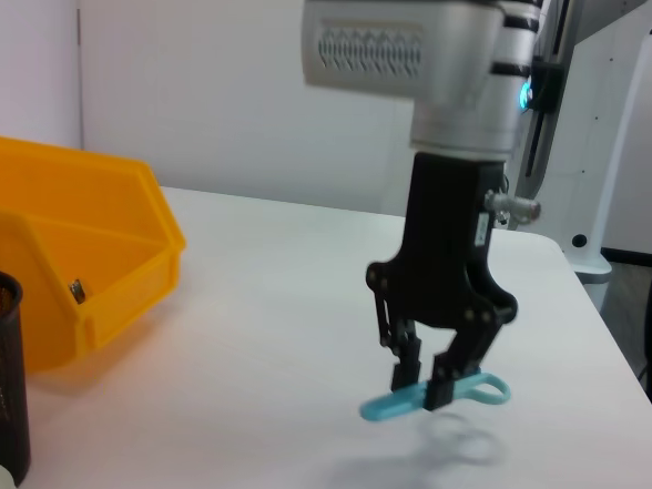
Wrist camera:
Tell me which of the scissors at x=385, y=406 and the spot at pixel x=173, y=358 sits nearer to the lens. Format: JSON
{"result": "scissors at x=385, y=406"}

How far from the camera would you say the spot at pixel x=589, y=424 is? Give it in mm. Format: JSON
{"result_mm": 472}

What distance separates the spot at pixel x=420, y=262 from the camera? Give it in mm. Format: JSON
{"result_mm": 352}

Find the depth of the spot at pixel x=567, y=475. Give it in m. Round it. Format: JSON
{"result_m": 0.42}

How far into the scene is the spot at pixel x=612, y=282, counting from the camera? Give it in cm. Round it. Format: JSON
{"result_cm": 279}

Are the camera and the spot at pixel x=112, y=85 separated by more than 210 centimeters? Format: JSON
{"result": false}

